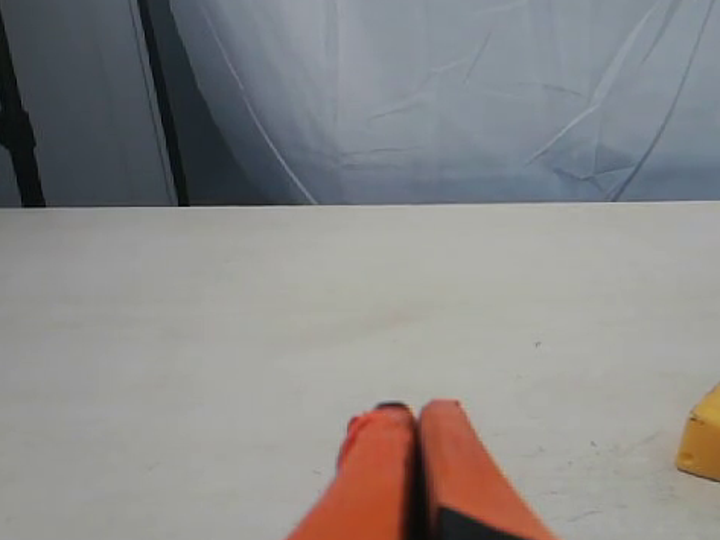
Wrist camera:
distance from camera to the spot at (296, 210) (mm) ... 673
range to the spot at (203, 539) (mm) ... 352
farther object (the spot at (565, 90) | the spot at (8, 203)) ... spot at (8, 203)
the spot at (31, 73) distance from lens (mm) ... 824
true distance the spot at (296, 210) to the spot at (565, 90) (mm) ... 268
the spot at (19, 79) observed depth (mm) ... 821
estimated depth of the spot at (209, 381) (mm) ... 456
